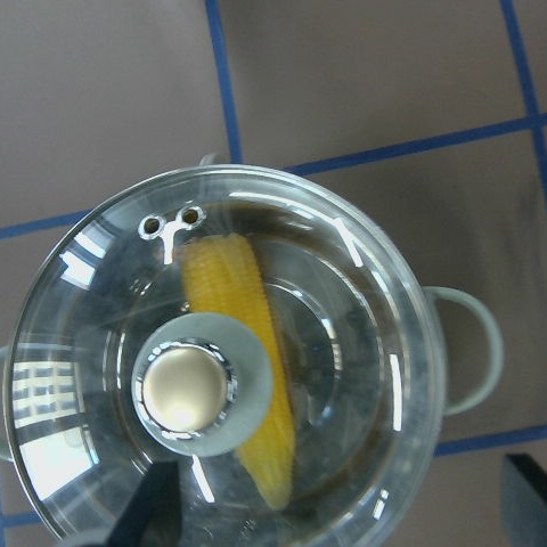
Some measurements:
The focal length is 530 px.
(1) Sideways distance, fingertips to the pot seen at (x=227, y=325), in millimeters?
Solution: 46mm to the left
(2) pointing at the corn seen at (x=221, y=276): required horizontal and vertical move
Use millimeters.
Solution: 59mm to the left; 41mm up
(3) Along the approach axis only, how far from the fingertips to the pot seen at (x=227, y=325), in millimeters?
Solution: around 100mm
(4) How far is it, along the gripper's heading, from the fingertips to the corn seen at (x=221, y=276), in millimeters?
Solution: around 172mm
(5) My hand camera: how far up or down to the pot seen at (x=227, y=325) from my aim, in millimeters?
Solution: 24mm up
